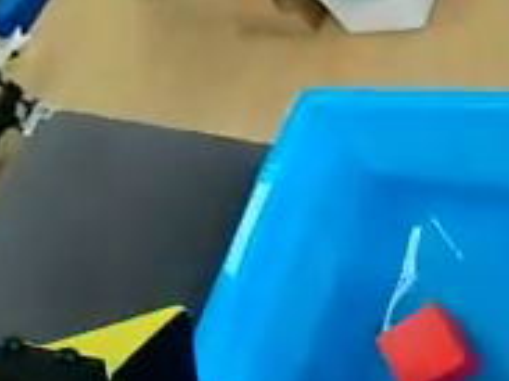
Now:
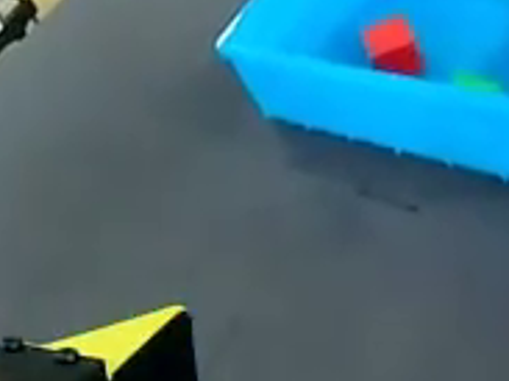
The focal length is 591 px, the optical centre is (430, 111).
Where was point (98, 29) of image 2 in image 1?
[42, 243]
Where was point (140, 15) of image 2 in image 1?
[82, 225]
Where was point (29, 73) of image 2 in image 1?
out of view
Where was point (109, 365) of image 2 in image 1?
on the gripper
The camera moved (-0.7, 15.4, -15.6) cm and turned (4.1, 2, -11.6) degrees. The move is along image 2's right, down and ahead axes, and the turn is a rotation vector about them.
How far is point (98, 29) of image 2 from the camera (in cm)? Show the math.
Match in image 1: (42, 243)
Lens distortion: too large to triangulate
Depth by eye: about 53.8 cm
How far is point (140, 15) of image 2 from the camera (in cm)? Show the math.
Match in image 1: (82, 225)
Lens distortion: too large to triangulate
Depth by eye: about 53.2 cm
